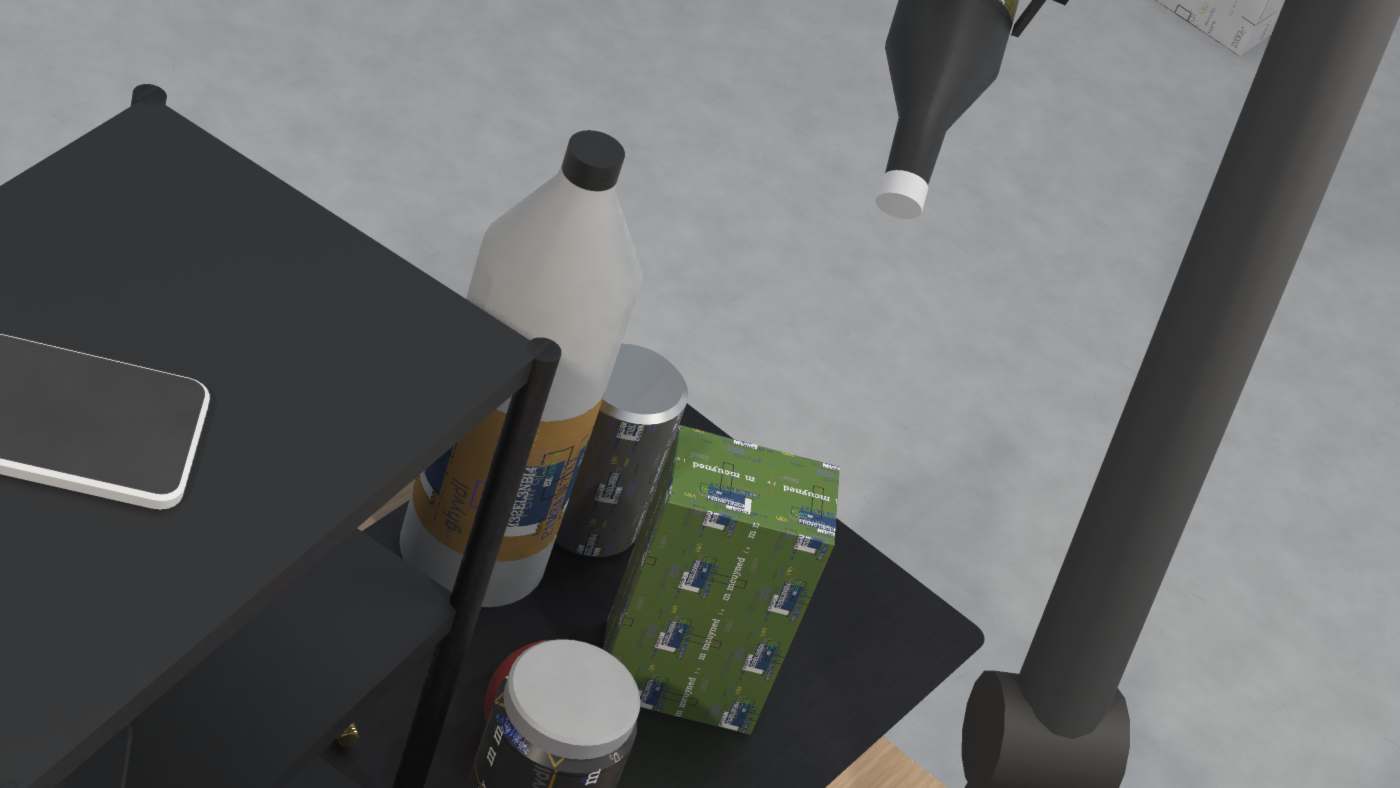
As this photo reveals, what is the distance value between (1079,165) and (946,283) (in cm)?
37.9

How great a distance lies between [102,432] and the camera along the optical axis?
107.2 cm

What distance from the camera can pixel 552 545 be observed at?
61.56 inches

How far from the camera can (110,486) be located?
1054mm

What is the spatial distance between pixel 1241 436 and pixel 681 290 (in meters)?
0.727

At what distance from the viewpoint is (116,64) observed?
3287 millimetres

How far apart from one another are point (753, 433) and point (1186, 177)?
0.934 m

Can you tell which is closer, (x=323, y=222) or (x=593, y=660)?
(x=323, y=222)

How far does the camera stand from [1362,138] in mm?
3919

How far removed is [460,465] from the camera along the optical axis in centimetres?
148.8

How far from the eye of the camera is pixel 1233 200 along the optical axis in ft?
4.027

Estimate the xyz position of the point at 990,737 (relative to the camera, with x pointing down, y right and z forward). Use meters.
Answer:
(0.178, 0.151, 1.391)

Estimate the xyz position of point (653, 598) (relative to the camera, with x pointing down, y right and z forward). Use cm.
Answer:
(11.2, -2.6, 147.2)

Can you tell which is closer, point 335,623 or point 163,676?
point 163,676

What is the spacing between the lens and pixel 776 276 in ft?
10.932

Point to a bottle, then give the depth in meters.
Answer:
(936,84), 1.703 meters

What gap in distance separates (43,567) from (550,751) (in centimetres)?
35.8

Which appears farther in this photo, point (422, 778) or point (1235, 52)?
point (1235, 52)
